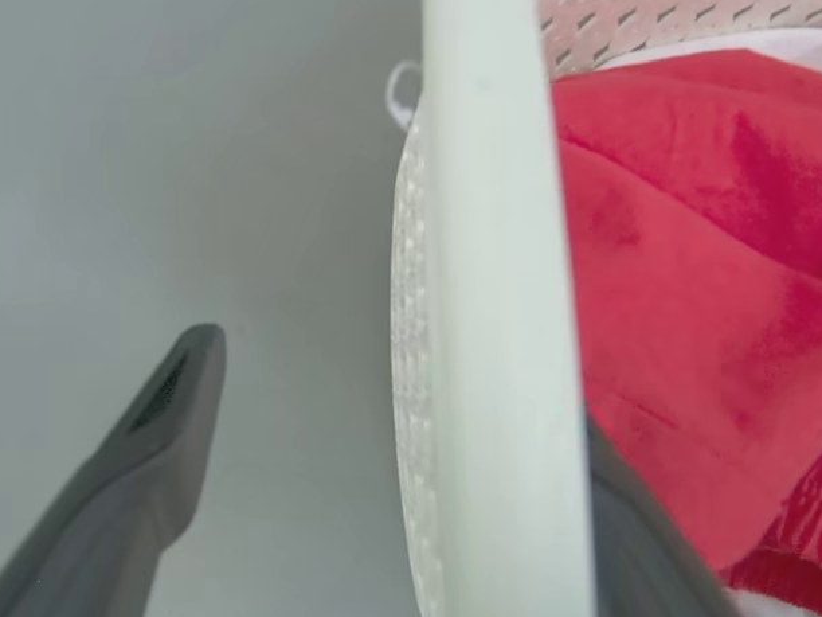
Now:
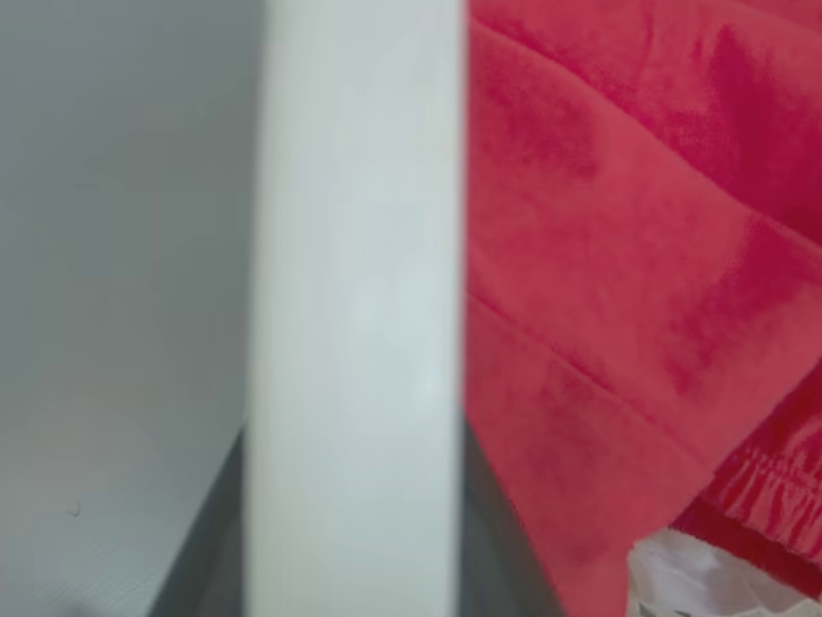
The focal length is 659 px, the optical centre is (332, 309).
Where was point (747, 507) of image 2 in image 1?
[821, 547]
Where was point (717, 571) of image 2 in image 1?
out of view
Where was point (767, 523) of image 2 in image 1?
out of view
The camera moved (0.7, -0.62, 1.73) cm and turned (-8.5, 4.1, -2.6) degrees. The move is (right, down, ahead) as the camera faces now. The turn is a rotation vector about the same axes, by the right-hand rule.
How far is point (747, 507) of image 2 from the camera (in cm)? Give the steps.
In image 1: (821, 547)
Lens distortion: too large to triangulate
Depth ~ 13.0 cm
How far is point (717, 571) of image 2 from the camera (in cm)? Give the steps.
In image 1: out of view, so can't triangulate
Depth ~ 18.5 cm
